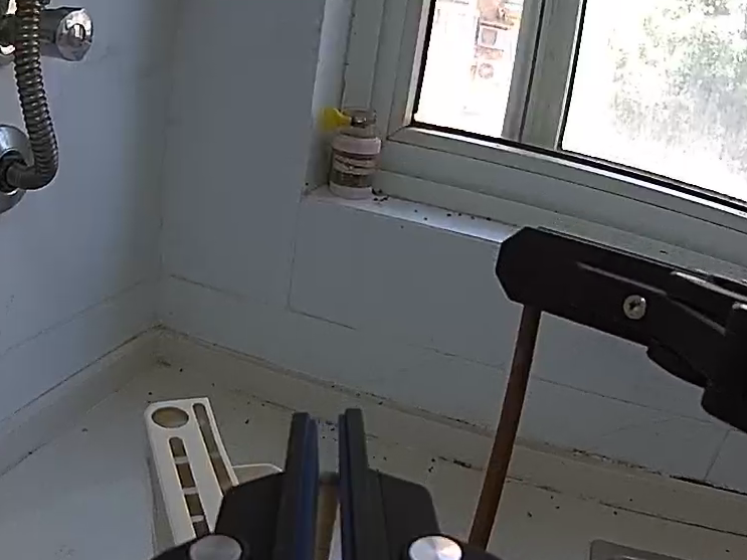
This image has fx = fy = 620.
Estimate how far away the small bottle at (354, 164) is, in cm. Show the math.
True size ≈ 8.4 cm
Edges: (352, 198), (358, 109)
Apparent size = sqrt((358 - 352)^2 + (198 - 109)^2) = 89 px
Depth = focal length * true size / apparent size = 620 * 8.4 / 89 = 58.5 cm
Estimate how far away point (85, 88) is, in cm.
45.7
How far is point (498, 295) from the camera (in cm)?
52.3
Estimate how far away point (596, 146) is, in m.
0.57
